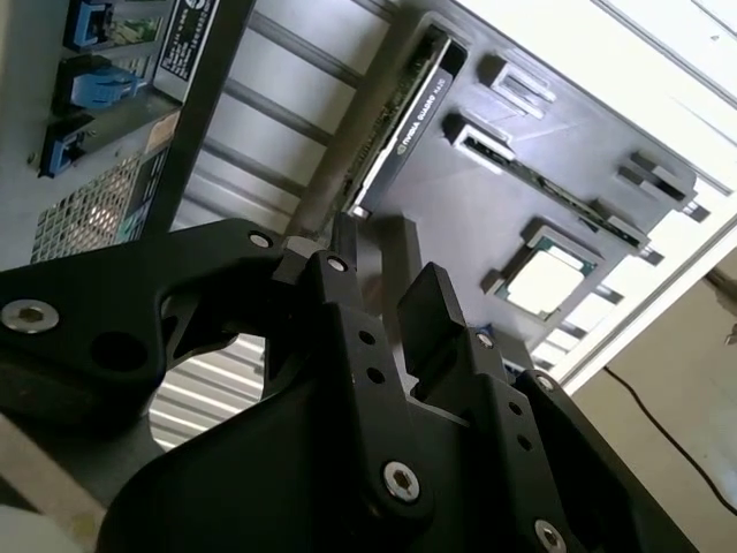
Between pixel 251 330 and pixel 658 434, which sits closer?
pixel 251 330

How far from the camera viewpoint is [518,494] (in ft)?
0.23

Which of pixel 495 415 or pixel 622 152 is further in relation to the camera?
pixel 622 152

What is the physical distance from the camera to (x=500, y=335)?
1.122 ft

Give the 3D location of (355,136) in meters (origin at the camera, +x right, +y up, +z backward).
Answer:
(-0.007, 0.085, -0.278)

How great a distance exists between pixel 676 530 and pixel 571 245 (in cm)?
24.2

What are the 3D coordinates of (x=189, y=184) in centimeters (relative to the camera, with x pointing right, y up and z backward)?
(-11.8, 6.0, -30.0)

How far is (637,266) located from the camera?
0.33 metres

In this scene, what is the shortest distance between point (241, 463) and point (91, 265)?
42 millimetres

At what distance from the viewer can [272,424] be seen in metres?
0.07

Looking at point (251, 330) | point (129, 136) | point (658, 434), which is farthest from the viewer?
point (658, 434)

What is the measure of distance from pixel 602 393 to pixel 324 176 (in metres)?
1.62

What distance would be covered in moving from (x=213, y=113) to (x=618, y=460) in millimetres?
255

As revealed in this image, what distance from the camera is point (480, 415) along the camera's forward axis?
8.9 centimetres

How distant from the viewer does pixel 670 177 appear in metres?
0.27

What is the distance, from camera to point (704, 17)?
0.819 feet

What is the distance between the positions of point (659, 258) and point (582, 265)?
69 mm

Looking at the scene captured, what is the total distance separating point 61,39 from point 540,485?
0.15 metres

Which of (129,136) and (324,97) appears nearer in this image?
(129,136)

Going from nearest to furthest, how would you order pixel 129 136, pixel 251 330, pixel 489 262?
pixel 251 330 → pixel 129 136 → pixel 489 262

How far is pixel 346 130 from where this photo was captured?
278 mm

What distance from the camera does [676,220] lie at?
0.31 meters

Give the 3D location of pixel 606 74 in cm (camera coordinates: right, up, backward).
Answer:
(13.9, 11.7, -26.3)
